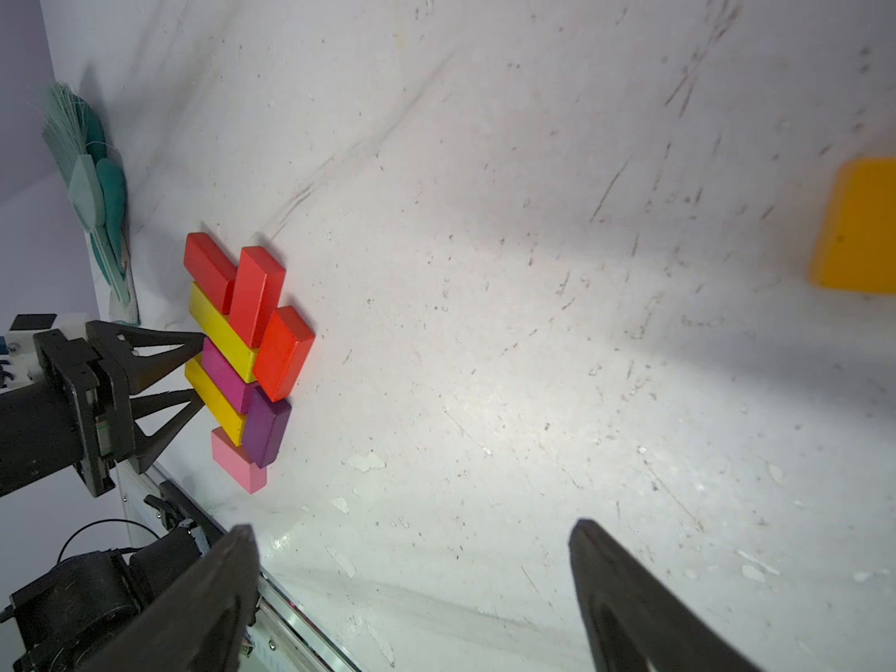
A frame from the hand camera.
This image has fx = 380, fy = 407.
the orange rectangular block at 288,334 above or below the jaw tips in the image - above
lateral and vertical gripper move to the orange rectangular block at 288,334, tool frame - left: 7.8 centimeters and down: 2.0 centimeters
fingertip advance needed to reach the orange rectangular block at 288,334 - 14.7 centimeters
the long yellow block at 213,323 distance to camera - 29.2 centimeters
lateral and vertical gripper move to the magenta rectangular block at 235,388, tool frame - left: 13.6 centimeters and down: 7.9 centimeters
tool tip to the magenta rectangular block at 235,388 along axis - 17.7 centimeters
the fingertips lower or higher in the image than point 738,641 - higher
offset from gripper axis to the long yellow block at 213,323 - left: 15.4 centimeters and down: 3.9 centimeters
